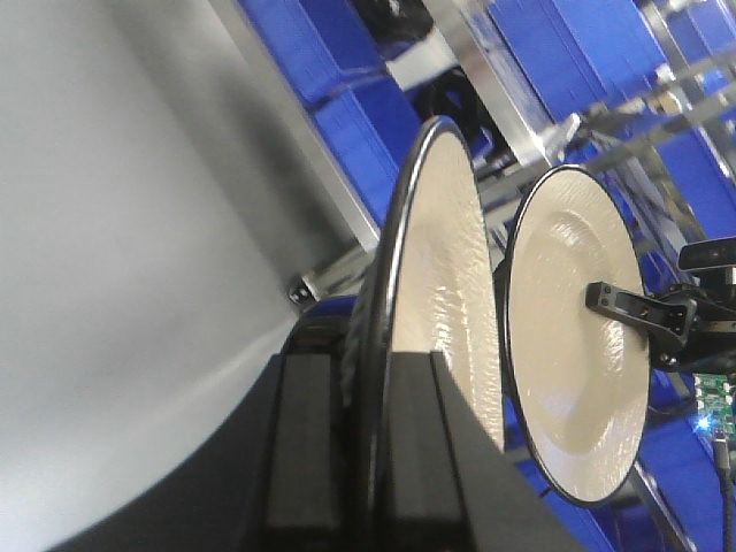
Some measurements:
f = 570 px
How far from the camera would you say point column 510, row 257 is? Measure in cm. A rough figure will do. Number only.
Answer: 35
Which object lies further away from the lens, point column 191, row 469 or point column 614, row 419?
Answer: point column 614, row 419
i need the depth for point column 667, row 324
Measure in cm. A rough figure will do. Number only.
Answer: 44
